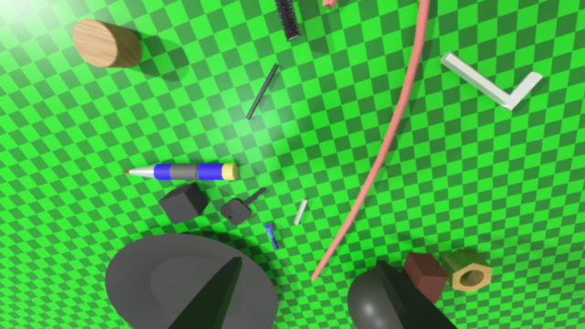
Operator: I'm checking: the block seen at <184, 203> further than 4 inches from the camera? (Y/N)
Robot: Y.
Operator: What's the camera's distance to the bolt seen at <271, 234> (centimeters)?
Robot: 23.2 centimeters.
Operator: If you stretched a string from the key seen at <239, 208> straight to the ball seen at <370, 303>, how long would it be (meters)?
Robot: 0.155 meters.
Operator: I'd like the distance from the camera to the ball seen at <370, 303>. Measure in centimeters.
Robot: 20.9 centimeters.
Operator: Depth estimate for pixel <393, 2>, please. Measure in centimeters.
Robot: 15.8 centimeters.
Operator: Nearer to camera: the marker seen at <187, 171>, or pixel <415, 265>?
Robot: The marker seen at <187, 171>.
